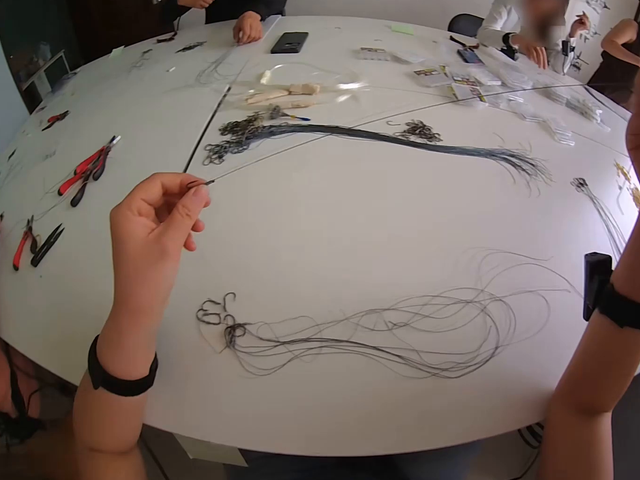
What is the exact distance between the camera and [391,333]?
0.267m

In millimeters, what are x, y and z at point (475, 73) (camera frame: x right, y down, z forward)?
(380, -426, 558)

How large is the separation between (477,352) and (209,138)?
486 mm

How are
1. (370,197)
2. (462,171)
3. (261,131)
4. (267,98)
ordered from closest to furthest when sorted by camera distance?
1. (370,197)
2. (462,171)
3. (261,131)
4. (267,98)

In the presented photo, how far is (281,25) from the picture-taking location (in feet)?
2.495

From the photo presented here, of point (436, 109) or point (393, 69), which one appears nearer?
point (436, 109)

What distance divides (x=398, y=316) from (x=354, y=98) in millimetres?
402

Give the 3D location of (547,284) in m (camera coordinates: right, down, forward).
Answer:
(0.294, 0.058, 0.286)

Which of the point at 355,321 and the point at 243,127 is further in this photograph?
the point at 243,127

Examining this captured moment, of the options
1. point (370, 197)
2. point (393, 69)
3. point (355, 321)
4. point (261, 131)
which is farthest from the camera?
point (393, 69)

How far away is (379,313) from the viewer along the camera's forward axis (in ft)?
0.915

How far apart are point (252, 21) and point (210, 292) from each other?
74.8cm

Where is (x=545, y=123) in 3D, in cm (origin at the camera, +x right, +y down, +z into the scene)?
(53.4, -28.8, 49.3)

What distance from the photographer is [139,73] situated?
663 millimetres

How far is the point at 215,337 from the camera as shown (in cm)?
26.7

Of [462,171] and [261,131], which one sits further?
[261,131]

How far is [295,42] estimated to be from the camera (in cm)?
65.7

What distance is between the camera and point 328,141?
0.412 metres

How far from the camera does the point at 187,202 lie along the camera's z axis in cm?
19.8

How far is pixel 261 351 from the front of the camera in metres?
0.261

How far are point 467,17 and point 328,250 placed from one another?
1654mm

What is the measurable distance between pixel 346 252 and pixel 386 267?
0.148 ft

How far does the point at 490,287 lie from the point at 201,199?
311 mm
